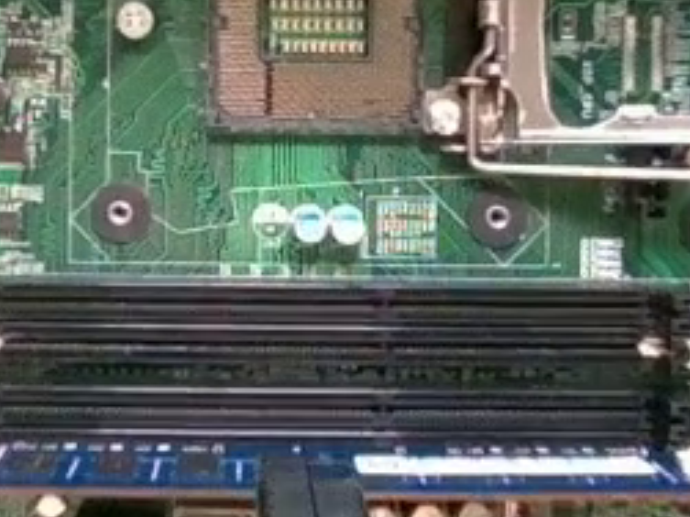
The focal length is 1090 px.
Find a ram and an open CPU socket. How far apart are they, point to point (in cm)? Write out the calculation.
Ram: at (507, 468), depth ~ 19.7 cm
Open CPU socket: at (314, 26), depth ~ 21.5 cm
Gap in the image plane ~ 8.9 cm
Depth gap = 21.5 - 19.7 = 1.8 cm
Total distance = sqrt(gap in the image plane**2 + depth gap**2) = sqrt(8.9**2 + 1.8**2) = 9.1 cm
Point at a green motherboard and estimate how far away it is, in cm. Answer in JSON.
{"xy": [152, 114], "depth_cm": 21.6}
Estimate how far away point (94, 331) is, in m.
0.212
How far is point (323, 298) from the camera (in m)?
0.212
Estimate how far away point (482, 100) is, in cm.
21.2
